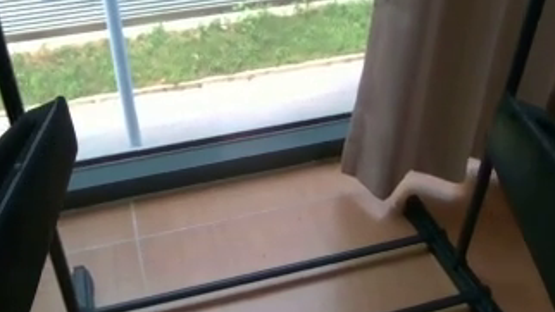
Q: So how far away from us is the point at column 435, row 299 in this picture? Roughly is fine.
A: 127 cm
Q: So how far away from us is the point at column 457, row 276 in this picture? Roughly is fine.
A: 126 cm
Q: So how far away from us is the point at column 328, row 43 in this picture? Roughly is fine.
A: 149 cm
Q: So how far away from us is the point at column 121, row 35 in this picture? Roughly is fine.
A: 131 cm
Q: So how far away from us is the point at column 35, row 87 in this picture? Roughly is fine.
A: 130 cm
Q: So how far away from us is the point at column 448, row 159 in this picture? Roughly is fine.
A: 128 cm
